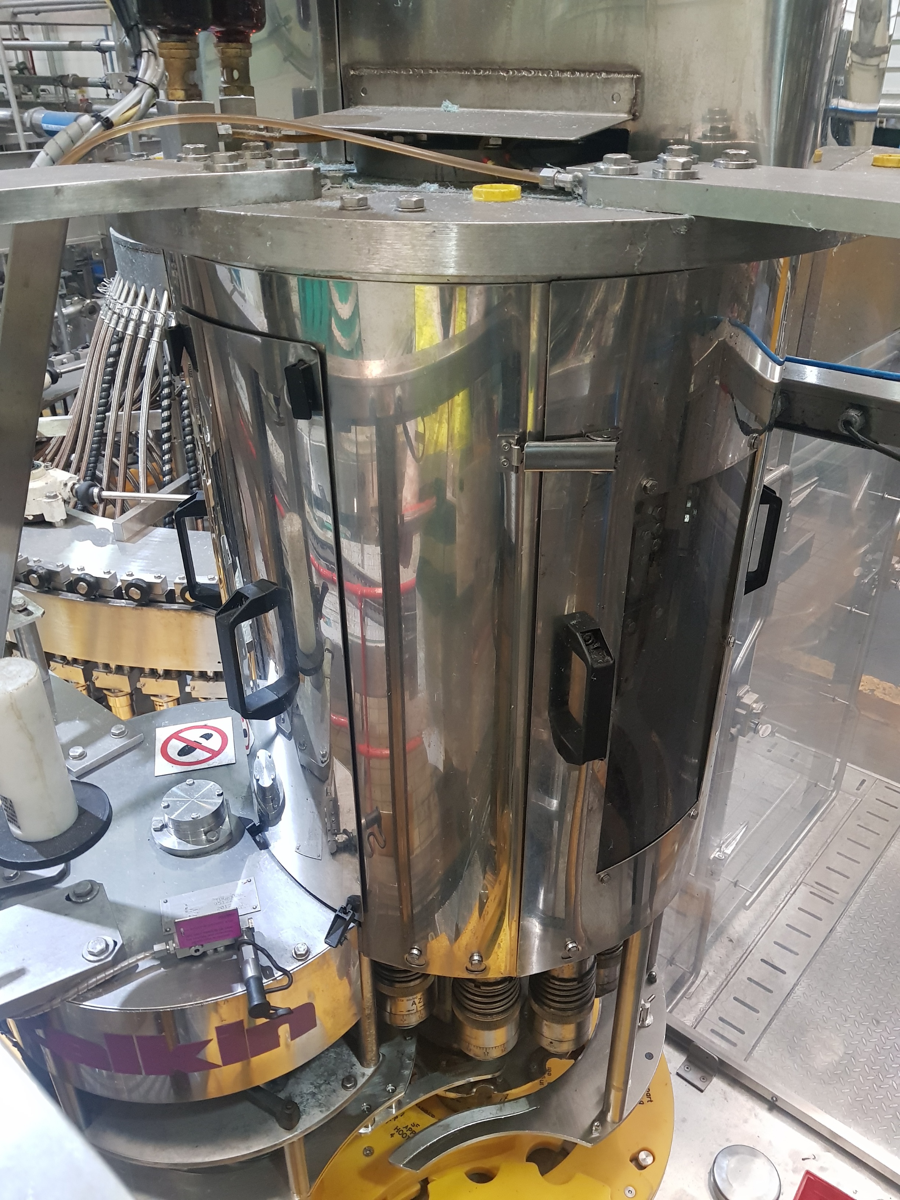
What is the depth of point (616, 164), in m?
0.602
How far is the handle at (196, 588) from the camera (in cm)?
99.9
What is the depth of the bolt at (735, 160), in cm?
67.0
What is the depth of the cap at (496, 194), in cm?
68.6
